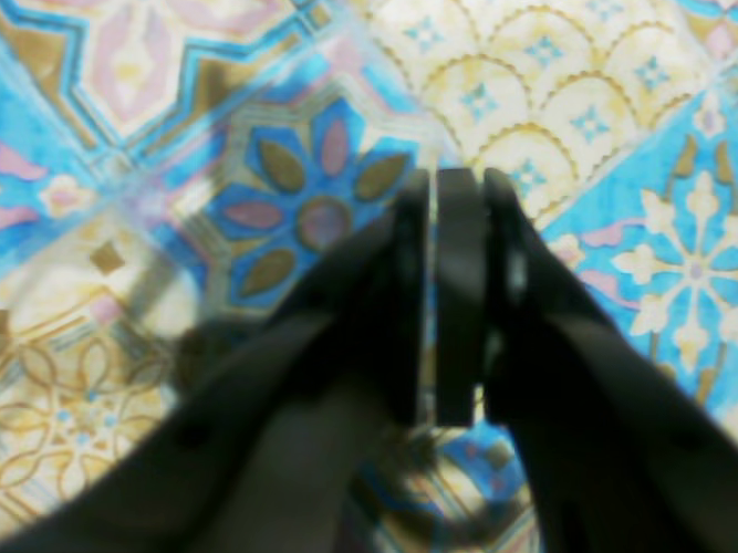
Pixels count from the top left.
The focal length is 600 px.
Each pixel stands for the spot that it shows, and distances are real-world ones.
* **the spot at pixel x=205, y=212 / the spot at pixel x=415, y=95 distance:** 72 mm
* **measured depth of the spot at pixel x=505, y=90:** 183 mm
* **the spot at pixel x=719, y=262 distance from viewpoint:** 185 mm
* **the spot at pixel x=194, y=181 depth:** 183 mm
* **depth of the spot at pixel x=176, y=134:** 183 mm
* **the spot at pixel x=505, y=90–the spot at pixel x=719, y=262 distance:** 91 mm
